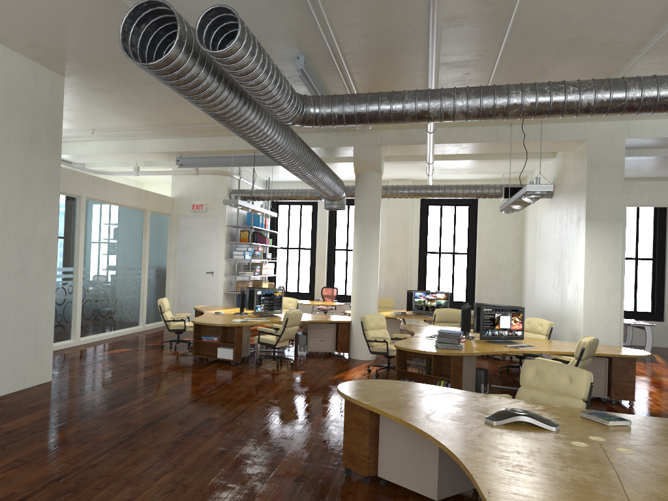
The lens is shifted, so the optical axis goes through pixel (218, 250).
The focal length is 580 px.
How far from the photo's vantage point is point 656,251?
15.5 metres

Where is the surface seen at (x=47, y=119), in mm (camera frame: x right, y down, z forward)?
(-2400, -1850, 8142)

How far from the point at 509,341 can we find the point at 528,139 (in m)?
3.69

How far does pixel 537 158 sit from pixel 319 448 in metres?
9.74

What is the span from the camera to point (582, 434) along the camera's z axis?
4015 millimetres

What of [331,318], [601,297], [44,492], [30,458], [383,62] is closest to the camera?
[44,492]

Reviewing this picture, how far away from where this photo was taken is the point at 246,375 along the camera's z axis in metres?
9.35

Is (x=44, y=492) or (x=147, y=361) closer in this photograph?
(x=44, y=492)

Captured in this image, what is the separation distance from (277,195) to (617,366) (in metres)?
8.68

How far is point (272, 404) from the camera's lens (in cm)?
754

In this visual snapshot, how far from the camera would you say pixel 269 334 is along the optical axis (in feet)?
34.5

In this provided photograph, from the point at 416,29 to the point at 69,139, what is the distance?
881 centimetres

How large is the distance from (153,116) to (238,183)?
5.48 m

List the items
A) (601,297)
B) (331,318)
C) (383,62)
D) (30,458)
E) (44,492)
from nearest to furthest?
1. (44,492)
2. (30,458)
3. (383,62)
4. (601,297)
5. (331,318)

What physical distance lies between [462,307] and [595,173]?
3.47 meters

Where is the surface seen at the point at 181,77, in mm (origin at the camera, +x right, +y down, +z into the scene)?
(-310, -1434, 4788)

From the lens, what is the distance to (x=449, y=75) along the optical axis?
25.5ft

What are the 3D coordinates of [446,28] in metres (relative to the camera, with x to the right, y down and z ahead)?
(2.46, -2.39, 6.23)

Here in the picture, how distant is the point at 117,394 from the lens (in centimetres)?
775

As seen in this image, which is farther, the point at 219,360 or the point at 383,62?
the point at 219,360

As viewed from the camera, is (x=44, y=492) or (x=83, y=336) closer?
(x=44, y=492)

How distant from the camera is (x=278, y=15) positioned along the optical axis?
19.9 ft

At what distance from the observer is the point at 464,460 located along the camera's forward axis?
3386 millimetres
